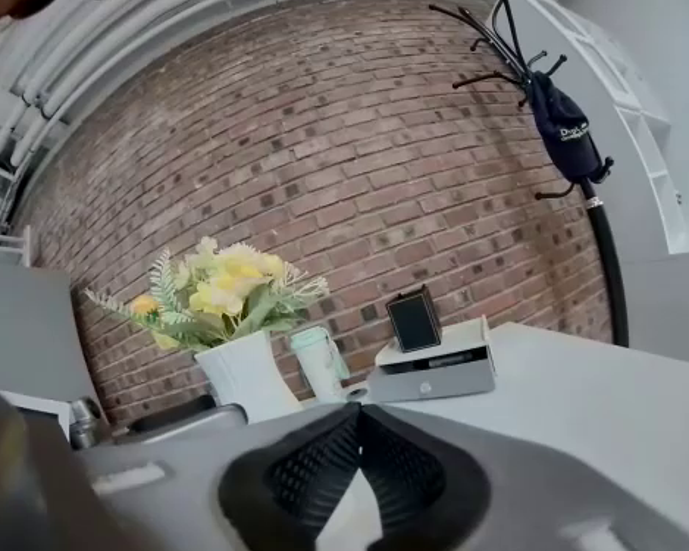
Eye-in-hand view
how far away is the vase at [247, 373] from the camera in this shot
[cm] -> 18.3
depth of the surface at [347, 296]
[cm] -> 61.8
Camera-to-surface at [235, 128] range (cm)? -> 67.1
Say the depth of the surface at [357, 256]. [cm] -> 62.5
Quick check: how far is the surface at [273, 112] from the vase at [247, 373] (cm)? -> 82.9
